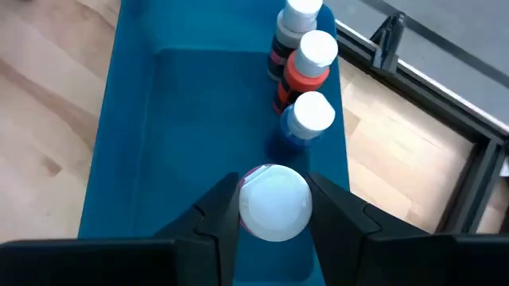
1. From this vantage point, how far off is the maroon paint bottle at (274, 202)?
I'd estimate 9.1 cm.
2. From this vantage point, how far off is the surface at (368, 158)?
I'd estimate 26.6 cm.
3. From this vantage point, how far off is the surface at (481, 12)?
I'd estimate 143.1 cm.
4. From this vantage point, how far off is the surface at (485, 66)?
I'd estimate 133.4 cm.
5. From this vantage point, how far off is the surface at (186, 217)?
I'd estimate 6.8 cm.
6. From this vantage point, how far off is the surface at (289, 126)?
I'd estimate 17.9 cm.
